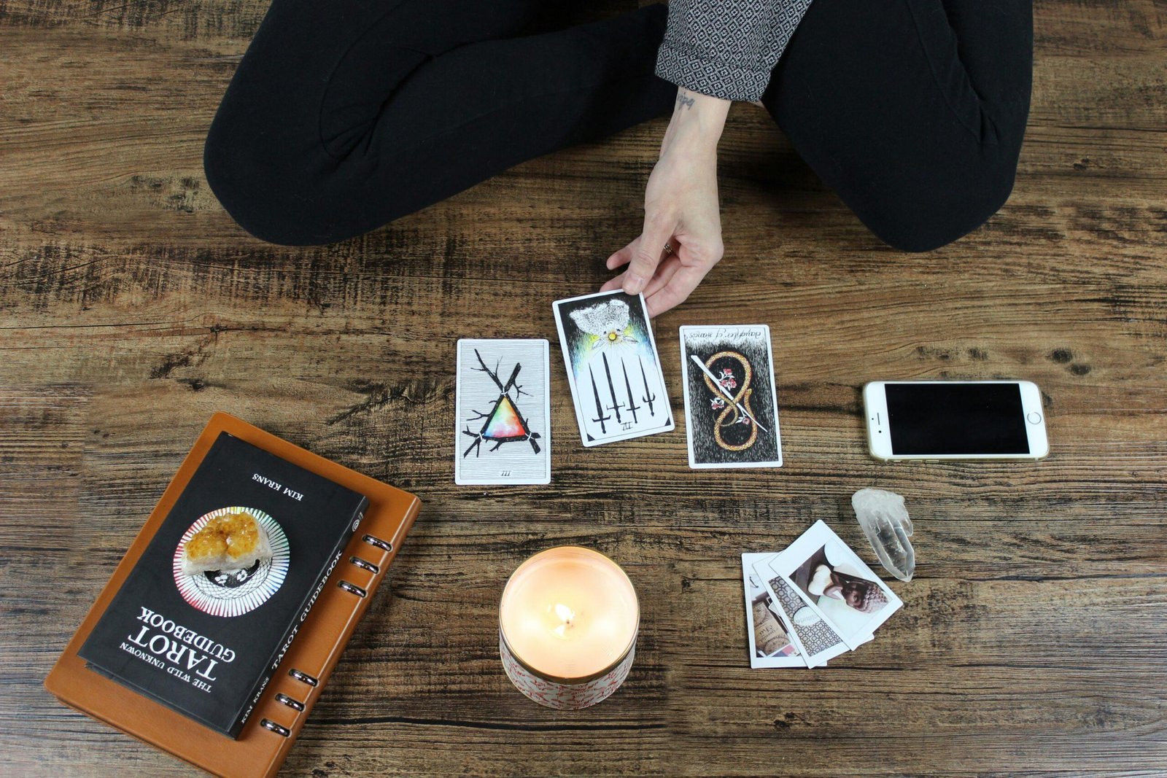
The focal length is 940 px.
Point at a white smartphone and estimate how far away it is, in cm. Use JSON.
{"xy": [955, 421], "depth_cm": 72.6}
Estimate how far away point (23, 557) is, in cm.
67.3
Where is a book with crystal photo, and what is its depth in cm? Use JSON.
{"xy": [225, 583], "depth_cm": 62.4}
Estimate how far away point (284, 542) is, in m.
0.63
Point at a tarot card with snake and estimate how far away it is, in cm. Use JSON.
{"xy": [729, 397], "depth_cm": 72.3}
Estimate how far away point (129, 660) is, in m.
0.61
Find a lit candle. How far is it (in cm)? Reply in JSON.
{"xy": [569, 626], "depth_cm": 59.9}
